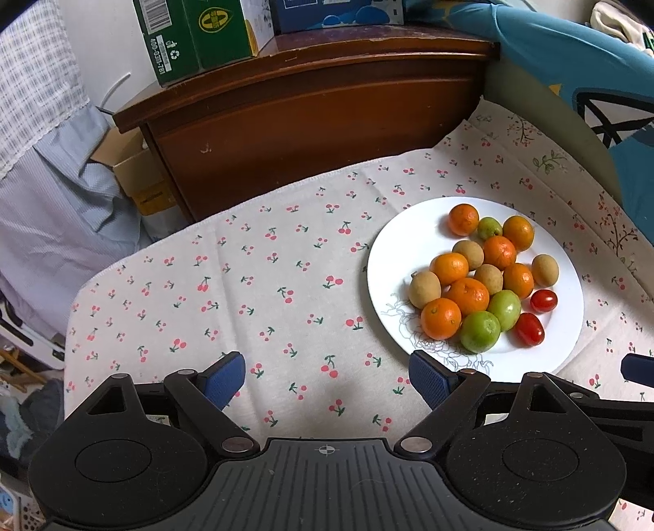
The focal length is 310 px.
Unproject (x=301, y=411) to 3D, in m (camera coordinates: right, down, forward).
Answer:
(-0.019, 0.093, 0.205)

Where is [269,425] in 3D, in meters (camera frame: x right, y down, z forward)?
(-0.042, 0.104, 0.200)

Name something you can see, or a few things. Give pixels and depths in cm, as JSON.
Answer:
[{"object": "dark wooden cabinet", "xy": [310, 134], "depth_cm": 35.3}, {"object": "smaller green fruit", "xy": [490, 227], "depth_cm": 25.3}, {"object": "cherry-print tablecloth", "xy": [245, 286], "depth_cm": 27.8}, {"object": "white plate", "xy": [393, 253], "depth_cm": 26.8}, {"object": "green carton", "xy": [196, 37], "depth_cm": 21.8}]

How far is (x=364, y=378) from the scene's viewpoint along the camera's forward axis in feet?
0.704

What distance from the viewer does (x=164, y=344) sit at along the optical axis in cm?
25.1

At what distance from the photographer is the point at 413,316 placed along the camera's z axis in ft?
0.749

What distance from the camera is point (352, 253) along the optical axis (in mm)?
287

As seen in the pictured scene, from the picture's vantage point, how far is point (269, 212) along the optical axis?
1.099 feet

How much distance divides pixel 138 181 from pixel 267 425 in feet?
1.598

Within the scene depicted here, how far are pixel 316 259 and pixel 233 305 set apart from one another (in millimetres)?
89

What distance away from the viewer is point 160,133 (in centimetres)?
30.1

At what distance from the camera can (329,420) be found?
0.199 meters

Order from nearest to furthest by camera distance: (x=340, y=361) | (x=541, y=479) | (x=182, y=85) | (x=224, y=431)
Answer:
(x=541, y=479)
(x=224, y=431)
(x=340, y=361)
(x=182, y=85)

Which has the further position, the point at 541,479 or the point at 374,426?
the point at 374,426

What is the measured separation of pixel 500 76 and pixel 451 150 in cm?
13.6

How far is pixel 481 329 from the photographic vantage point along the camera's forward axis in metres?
0.187

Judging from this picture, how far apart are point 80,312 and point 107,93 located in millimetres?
611

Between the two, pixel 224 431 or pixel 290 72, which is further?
pixel 290 72
